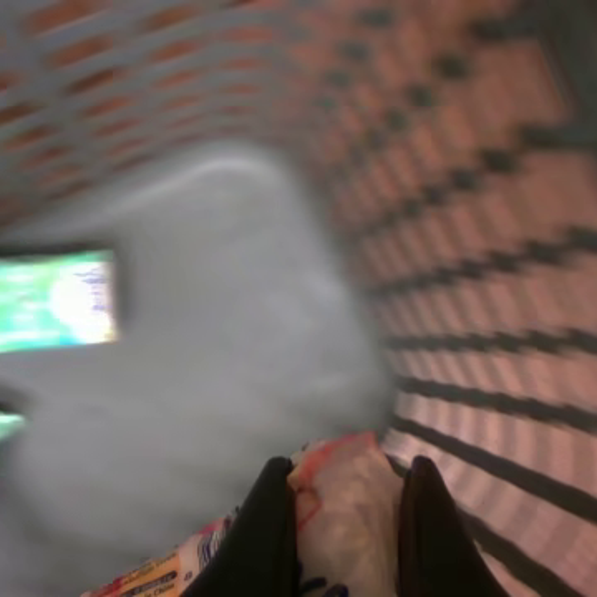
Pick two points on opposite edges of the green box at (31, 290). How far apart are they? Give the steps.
Physical span ~ 5.1 cm
Edge pixels: (29, 256), (36, 348)
Apparent span = sqrt((36 - 29)**2 + (348 - 256)**2) = 92 px
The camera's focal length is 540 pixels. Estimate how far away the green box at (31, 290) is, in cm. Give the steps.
Distance = focal length * physical span / apparent span = 540 * 5.1 / 92 = 29.9 cm
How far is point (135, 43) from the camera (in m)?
0.212
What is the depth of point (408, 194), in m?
0.233
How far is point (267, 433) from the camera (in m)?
0.340
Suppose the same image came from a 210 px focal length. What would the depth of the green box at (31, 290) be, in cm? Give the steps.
Distance = focal length * physical span / apparent span = 210 * 5.1 / 92 = 11.6 cm
